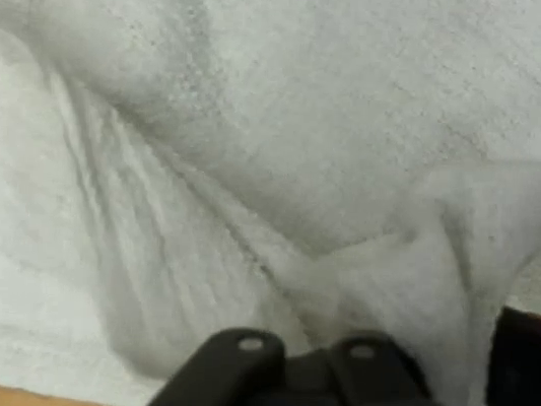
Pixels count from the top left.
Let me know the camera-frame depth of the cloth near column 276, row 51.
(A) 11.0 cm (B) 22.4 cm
B
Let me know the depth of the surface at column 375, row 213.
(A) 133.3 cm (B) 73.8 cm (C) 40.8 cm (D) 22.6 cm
D
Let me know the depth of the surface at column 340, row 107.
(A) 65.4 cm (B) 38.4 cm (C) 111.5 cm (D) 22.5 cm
D
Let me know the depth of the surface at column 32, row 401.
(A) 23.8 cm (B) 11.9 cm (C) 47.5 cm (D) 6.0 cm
A
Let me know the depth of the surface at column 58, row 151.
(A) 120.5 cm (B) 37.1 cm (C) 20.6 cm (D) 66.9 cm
C
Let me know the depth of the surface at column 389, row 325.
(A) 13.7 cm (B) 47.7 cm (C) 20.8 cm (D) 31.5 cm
A
